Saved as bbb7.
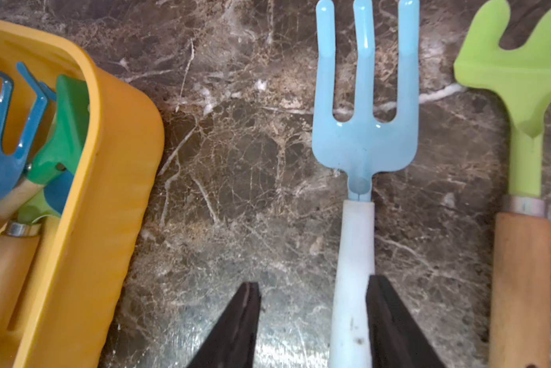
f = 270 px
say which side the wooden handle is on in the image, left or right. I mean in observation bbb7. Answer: right
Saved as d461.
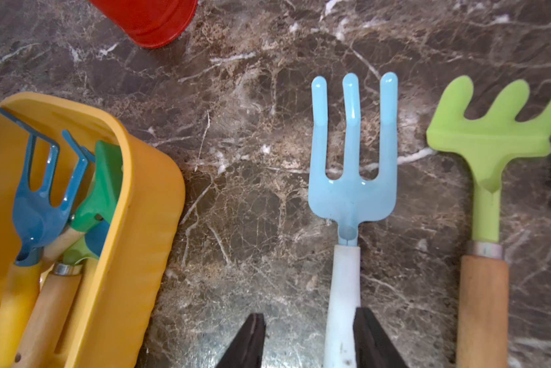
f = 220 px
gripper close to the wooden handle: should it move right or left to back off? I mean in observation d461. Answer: left
